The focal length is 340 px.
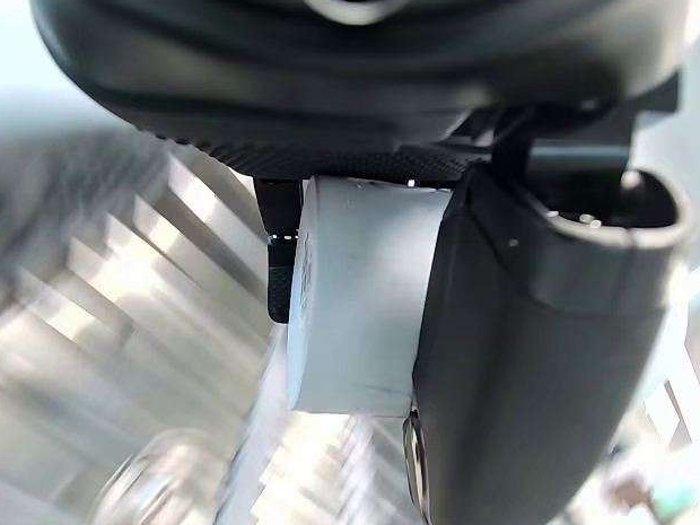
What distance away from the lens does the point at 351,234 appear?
76 mm

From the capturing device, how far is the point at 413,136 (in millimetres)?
51

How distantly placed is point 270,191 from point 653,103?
0.352ft

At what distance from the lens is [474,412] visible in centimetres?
5.2

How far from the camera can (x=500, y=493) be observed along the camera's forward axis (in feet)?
0.18

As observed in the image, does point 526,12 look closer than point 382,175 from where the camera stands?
Yes

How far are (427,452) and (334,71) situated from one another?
0.07 meters

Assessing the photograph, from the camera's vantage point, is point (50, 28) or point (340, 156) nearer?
point (50, 28)

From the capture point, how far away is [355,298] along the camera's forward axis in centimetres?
7.2

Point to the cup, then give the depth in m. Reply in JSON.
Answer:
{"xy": [359, 296], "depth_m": 0.072}

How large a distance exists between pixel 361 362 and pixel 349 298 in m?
0.01

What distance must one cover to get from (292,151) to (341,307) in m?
0.04

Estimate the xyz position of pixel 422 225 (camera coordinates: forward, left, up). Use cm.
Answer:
(7.7, -1.7, 0.9)

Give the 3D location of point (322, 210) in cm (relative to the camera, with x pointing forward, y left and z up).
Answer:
(7.9, 0.6, 1.2)

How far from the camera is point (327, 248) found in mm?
75

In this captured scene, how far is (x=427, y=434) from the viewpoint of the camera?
0.07 m

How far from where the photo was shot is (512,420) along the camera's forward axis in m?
0.05
